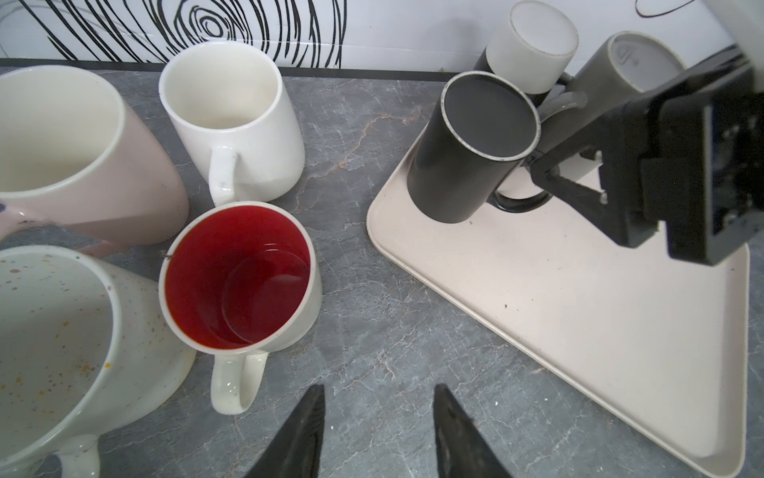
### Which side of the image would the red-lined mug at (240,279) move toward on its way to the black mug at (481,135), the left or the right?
Right

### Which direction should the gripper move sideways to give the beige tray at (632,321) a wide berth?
Left

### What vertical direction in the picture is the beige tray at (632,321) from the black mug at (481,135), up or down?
Down

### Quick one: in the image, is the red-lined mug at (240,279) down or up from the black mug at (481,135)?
Down

